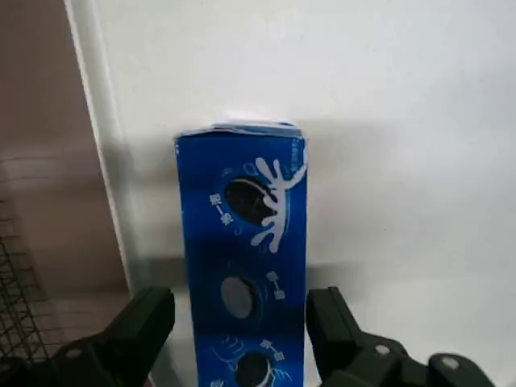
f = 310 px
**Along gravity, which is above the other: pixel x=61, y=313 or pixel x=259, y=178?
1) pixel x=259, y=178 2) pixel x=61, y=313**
1

